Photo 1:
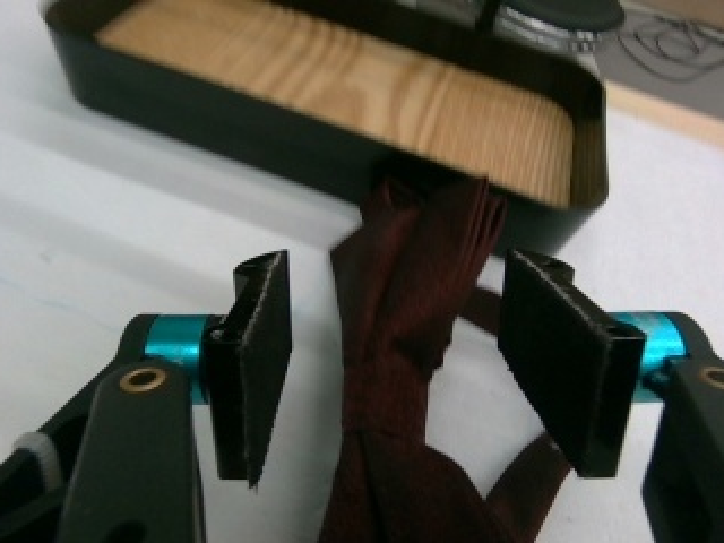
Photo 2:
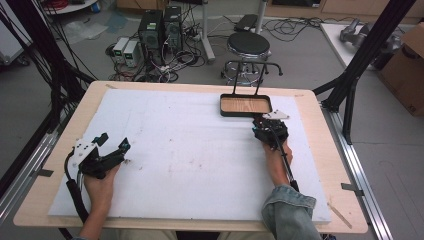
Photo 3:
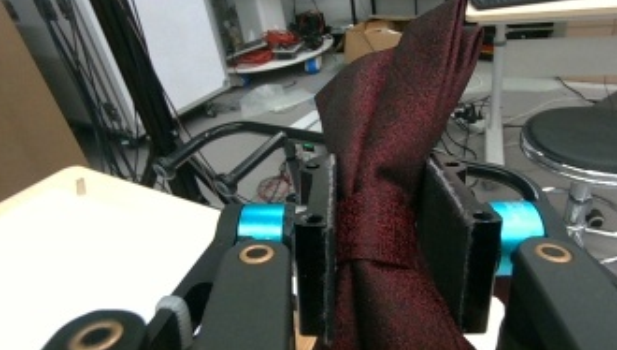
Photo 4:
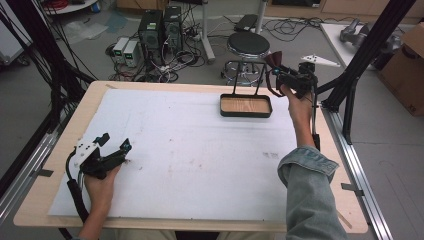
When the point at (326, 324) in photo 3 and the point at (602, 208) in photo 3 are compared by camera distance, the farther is the point at (602, 208) in photo 3.
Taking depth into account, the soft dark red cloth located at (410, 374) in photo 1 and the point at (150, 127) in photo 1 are 13.1cm apart.
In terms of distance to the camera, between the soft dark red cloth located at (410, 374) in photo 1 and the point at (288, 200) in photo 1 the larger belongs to the point at (288, 200) in photo 1.
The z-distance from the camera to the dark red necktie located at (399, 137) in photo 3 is 9.4cm.
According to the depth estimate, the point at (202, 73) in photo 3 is 239.5cm from the camera.
